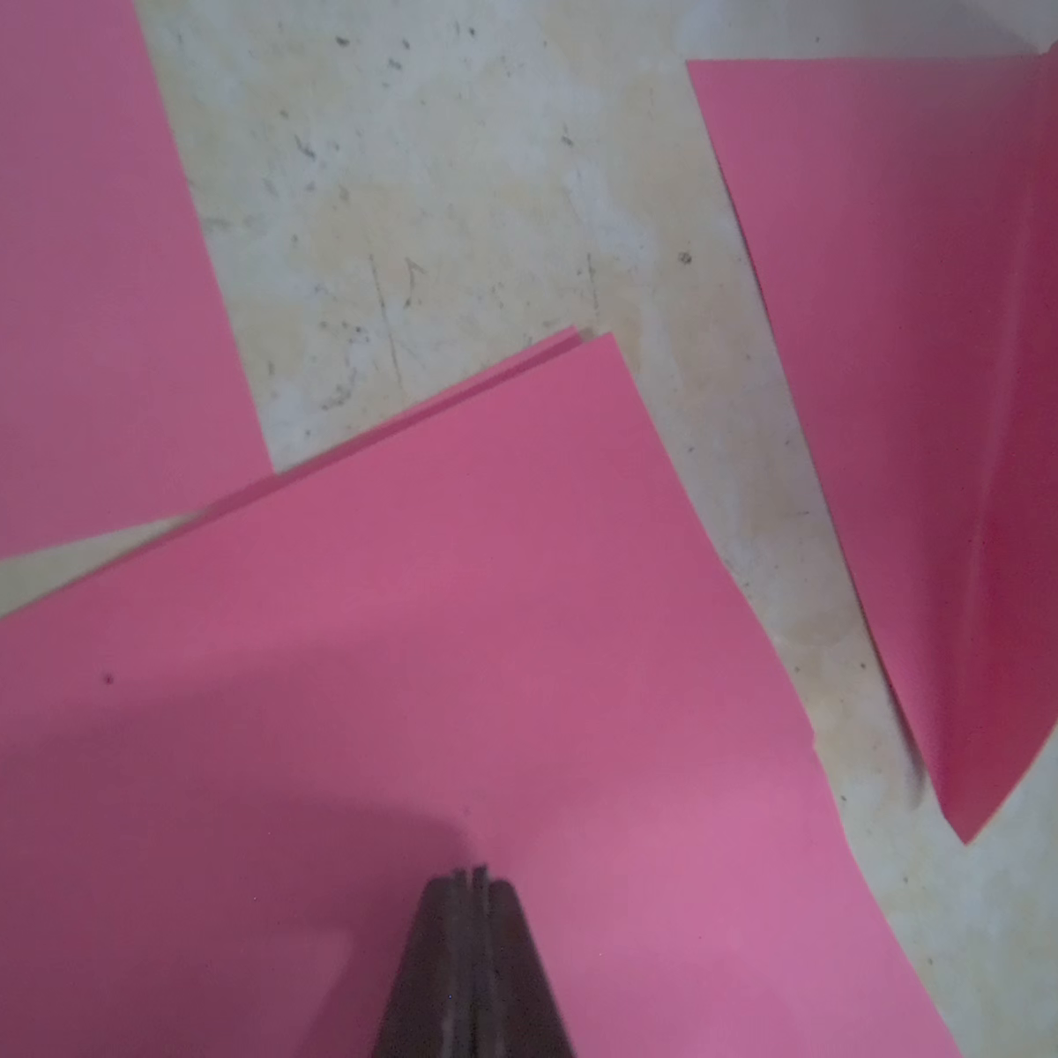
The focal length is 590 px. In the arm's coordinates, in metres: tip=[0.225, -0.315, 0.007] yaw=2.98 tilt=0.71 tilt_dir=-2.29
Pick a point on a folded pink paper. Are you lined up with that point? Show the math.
Folded pink paper: pixel (408, 642)
Going straight down, the gripper lands at: (444, 885)
Error right in the image ~ -0.009 m
Error up in the image ~ 0.036 m
Image right, in the arm's axes = (cos(yaw), sin(yaw)) = (cos(2.98), sin(2.98)) = (-0.987, 0.161)
Image up, in the arm's axes = (-sin(yaw), cos(yaw)) = (-0.161, -0.987)
Move = error right * image right + error up * image up = -0.009 * (-0.987, 0.161) + 0.036 * (-0.161, -0.987) = (0.003, -0.037) m
Target = tip + move = (0.225, -0.315) + (0.003, -0.037) = (0.228, -0.352) m
Distance to move = sqrt(0.003**2 + (-0.037)**2) = 0.037 m
Lined up (within 0.02 m)? 0.037 >= 0.02, so no
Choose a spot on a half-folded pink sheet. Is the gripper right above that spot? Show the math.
Half-folded pink sheet: pixel (957, 365)
Going straight down, the gripper lands at: (444, 885)
Error right in the image ~ 0.151 m
Error up in the image ~ 0.105 m
Image right, in the arm's axes = (cos(yaw), sin(yaw)) = (cos(2.98), sin(2.98)) = (-0.987, 0.161)
Image up, in the arm's axes = (-sin(yaw), cos(yaw)) = (-0.161, -0.987)
Move = error right * image right + error up * image up = 0.151 * (-0.987, 0.161) + 0.105 * (-0.161, -0.987) = (-0.166, -0.079) m
Target = tip + move = (0.225, -0.315) + (-0.166, -0.079) = (0.059, -0.394) m
Distance to move = sqrt((-0.166)**2 + (-0.079)**2) = 0.184 m
Lined up (within 0.02 m)? 0.184 >= 0.02, so no
